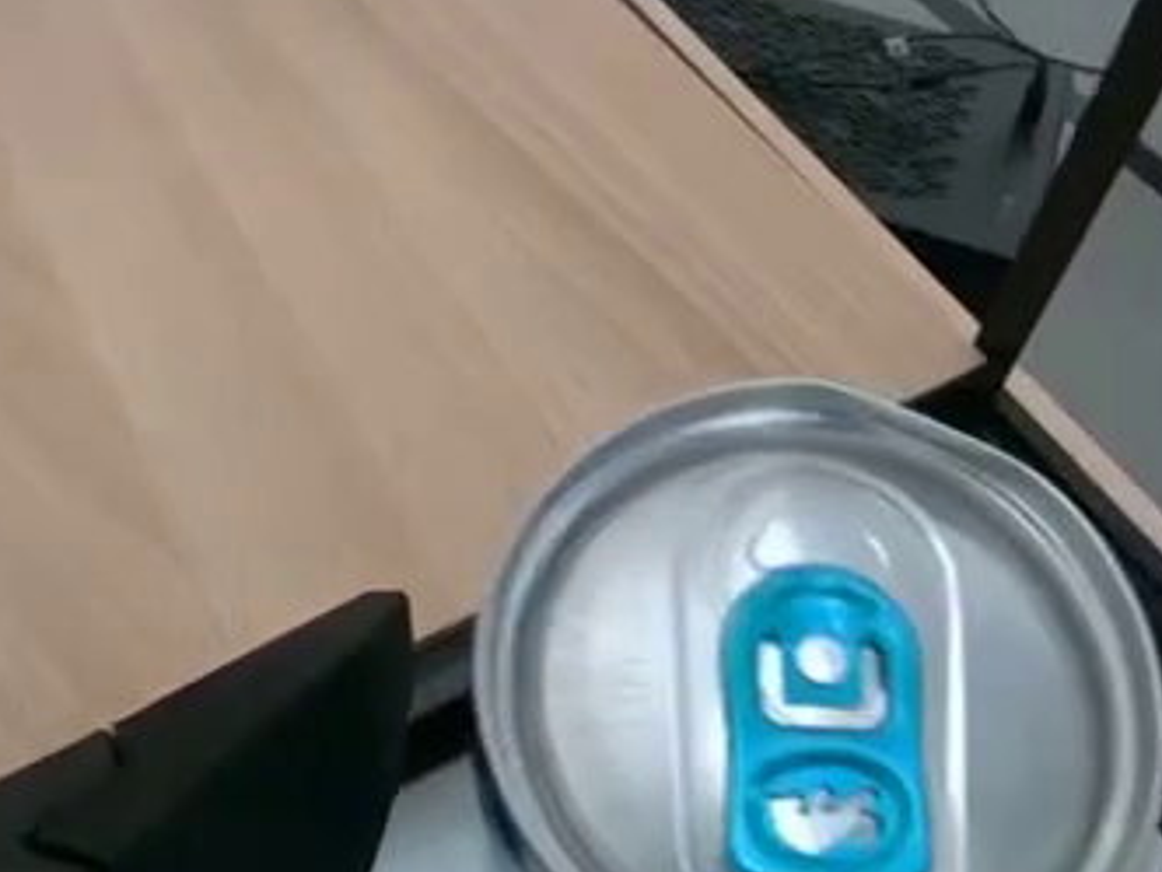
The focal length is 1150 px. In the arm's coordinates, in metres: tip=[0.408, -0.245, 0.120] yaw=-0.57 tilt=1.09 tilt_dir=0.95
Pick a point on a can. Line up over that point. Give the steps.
Can: pixel (817, 691)
Spot straight below the gripper: (781, 641)
Error right in the picture: about -0.001 m
Error up in the picture: about -0.014 m
Picture right, in the arm's axes = (cos(yaw), sin(yaw)) = (cos(-0.57), sin(-0.57)) = (0.842, -0.540)
Picture up, in the arm's axes = (-sin(yaw), cos(yaw)) = (0.540, 0.842)
Move = error right * picture right + error up * picture up = -0.001 * (0.842, -0.540) + (-0.014) * (0.540, 0.842) = (-0.008, -0.011) m
Goal = tip + move = (0.408, -0.245) + (-0.008, -0.011) = (0.400, -0.256) m
Length of the move = sqrt((-0.008)^2 + (-0.011)^2) = 0.014 m
Lined up already (within 0.02 m)? 0.014 < 0.02, so yes
